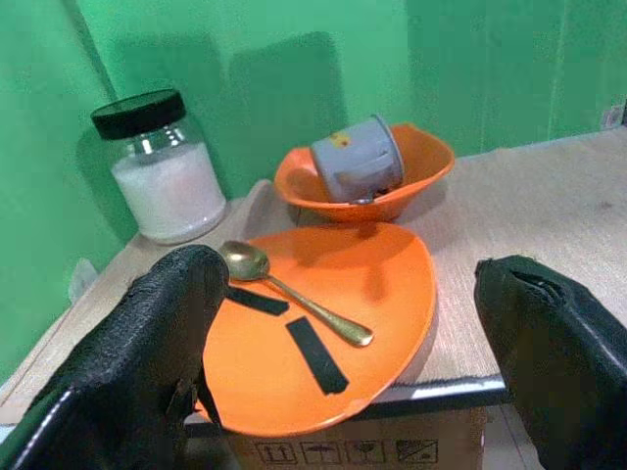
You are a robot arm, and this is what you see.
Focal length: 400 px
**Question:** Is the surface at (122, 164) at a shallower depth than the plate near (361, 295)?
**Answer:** No

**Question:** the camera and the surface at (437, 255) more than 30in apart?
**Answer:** No

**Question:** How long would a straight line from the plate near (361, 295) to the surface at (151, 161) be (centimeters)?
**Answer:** Close to 27.5cm.

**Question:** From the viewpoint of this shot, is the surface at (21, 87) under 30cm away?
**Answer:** No

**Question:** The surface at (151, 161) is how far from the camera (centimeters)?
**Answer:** Looks like 43.4cm.

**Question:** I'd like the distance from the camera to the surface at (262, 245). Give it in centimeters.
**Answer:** Close to 41.5cm.

